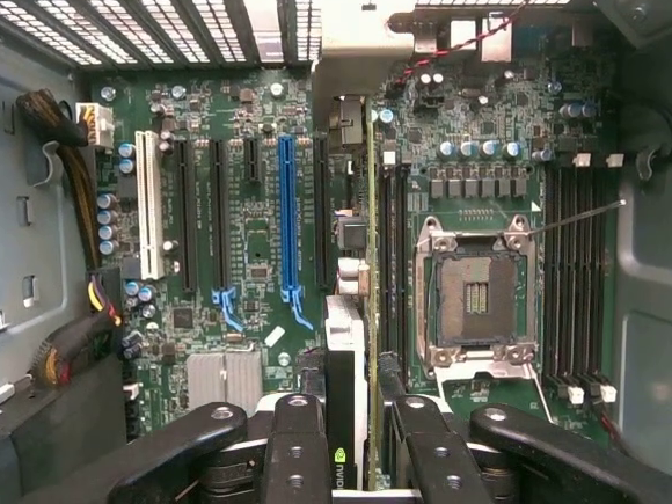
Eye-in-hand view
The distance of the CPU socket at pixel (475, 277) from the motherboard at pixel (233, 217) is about 154 mm.
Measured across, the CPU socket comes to 78 mm.
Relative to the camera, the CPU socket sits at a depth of 284 mm.
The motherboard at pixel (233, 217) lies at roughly 278 mm from the camera.
